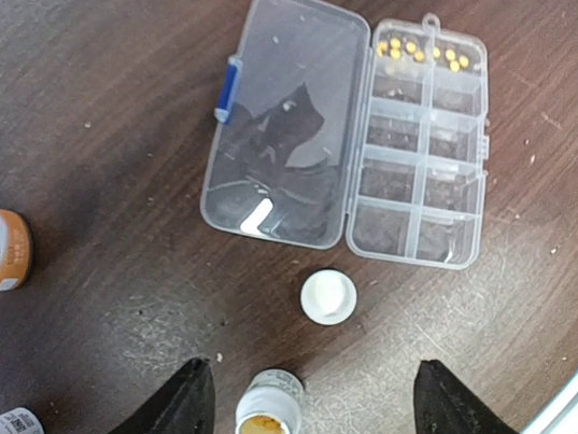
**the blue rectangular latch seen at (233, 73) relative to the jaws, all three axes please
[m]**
0.039 to the left, 0.071 up, 0.106 forward

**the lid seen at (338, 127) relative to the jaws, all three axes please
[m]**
0.012 to the right, 0.041 up, 0.121 forward

